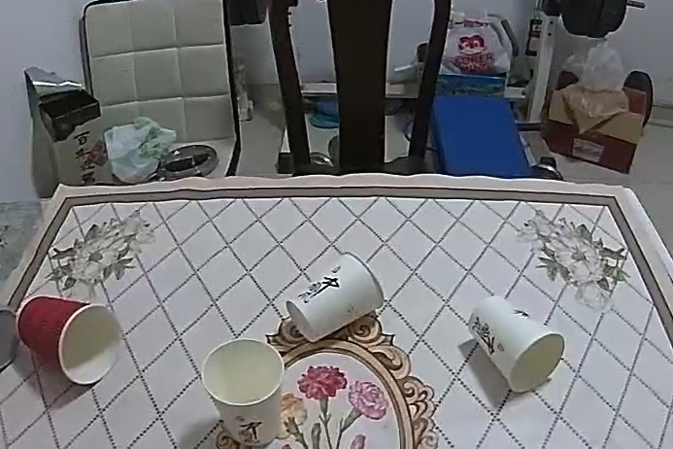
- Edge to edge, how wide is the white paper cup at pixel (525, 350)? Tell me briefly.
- The white paper cup at pixel (525, 350) measures 6 centimeters across.
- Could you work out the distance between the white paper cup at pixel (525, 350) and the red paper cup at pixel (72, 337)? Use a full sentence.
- The distance of the white paper cup at pixel (525, 350) from the red paper cup at pixel (72, 337) is about 47 centimeters.
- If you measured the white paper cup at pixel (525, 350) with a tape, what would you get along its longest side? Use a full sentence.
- Lengthwise, the white paper cup at pixel (525, 350) comes in at around 10 centimeters.
